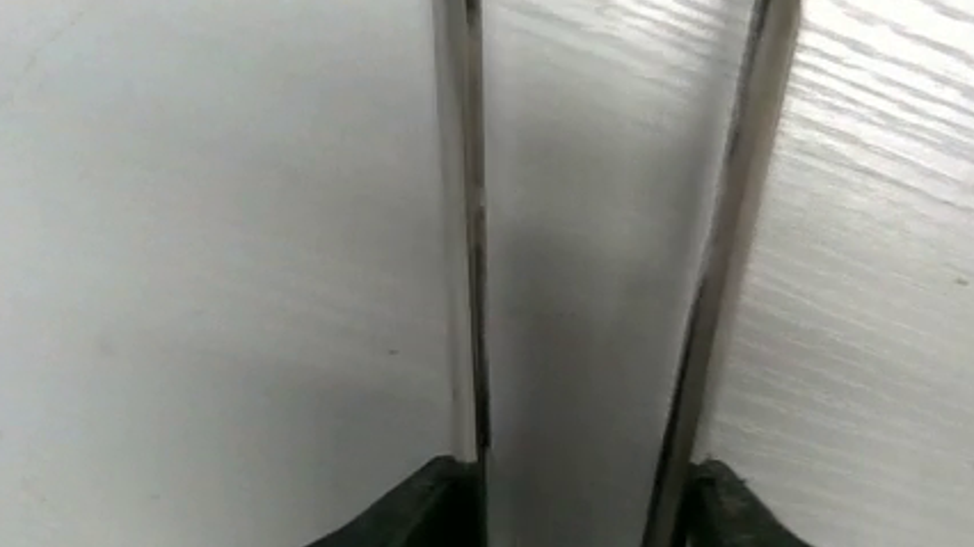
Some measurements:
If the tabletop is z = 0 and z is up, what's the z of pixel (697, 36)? 0.0 cm
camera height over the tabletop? 13.9 cm
